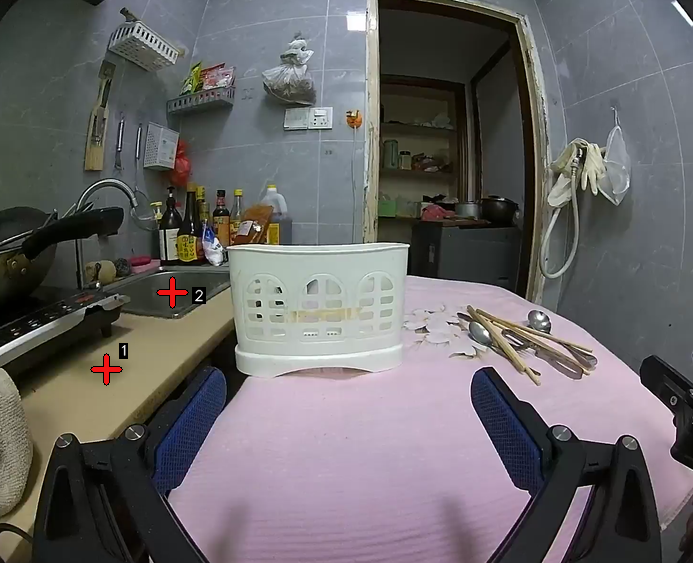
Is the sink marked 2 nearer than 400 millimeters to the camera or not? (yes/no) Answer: no
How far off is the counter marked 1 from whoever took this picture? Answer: 230 millimeters or so.
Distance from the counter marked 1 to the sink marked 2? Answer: roughly 578 millimeters
